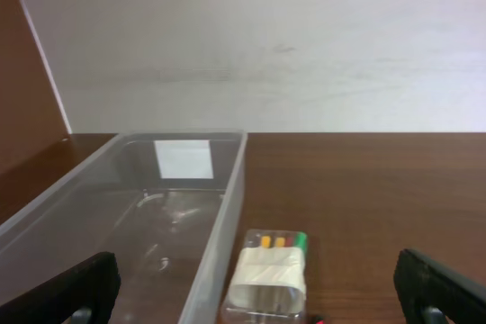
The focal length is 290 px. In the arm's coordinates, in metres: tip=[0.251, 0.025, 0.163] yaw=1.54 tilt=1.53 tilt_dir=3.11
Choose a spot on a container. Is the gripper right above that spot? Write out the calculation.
Container: at (265, 300)
Where the gripper would land: below the image
Error right in the image ≈ -0.002 m
Error up in the image ≈ 0.110 m
Image right, in the arm's axes = (cos(yaw), sin(yaw)) = (cos(1.54), sin(1.54)) = (0.031, 1.000)
Image up, in the arm's axes = (-sin(yaw), cos(yaw)) = (-1.000, 0.031)
Move = error right × image right + error up × image up = -0.002 × (0.031, 1.000) + 0.110 × (-1.000, 0.031) = (-0.110, 0.001) m
Goal = tip + move = (0.251, 0.025) + (-0.110, 0.001) = (0.141, 0.026) m
Length of the move = √((-0.110)² + 0.001²) = 0.110 m
Lined up (within 0.02 m)? 0.110 ≥ 0.02, so no
